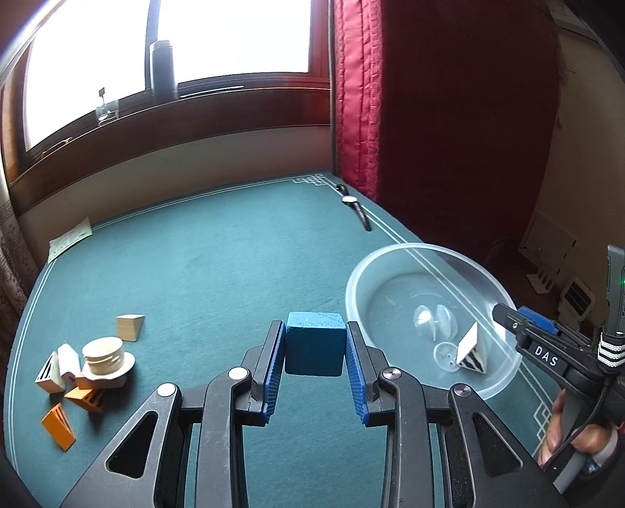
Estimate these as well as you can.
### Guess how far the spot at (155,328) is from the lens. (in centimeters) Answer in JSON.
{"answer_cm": 23.1}

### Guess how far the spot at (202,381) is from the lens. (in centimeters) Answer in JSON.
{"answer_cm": 19.1}

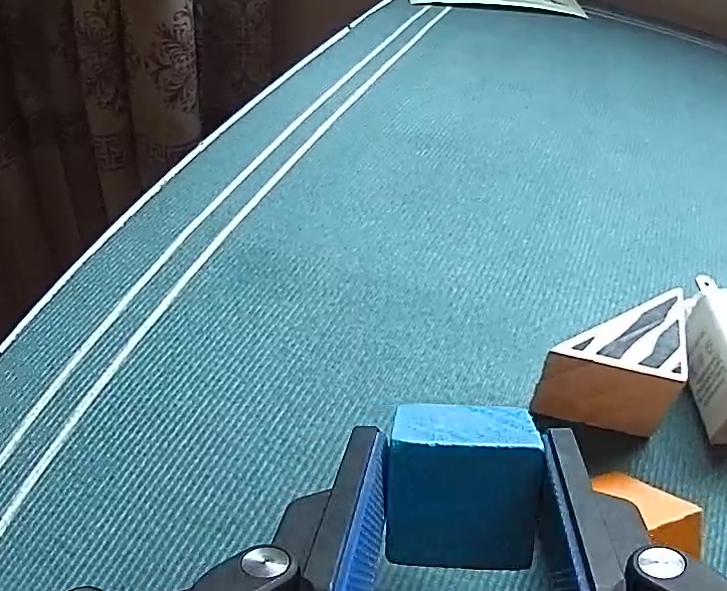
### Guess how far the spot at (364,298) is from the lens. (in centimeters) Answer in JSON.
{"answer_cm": 21.5}

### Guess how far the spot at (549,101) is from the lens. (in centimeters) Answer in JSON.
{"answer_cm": 33.0}

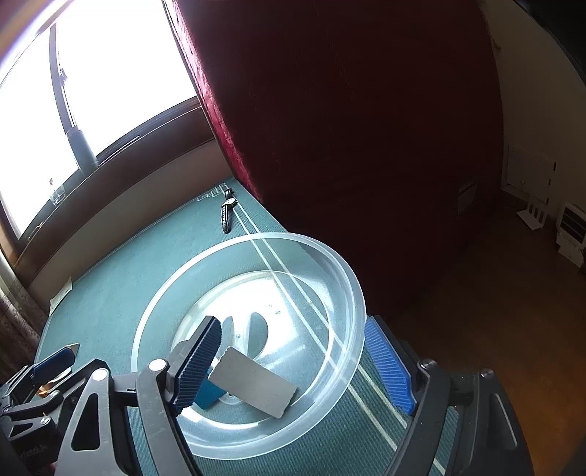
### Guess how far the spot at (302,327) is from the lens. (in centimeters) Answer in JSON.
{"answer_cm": 18.8}

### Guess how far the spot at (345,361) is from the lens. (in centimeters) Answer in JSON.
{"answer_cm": 12.3}

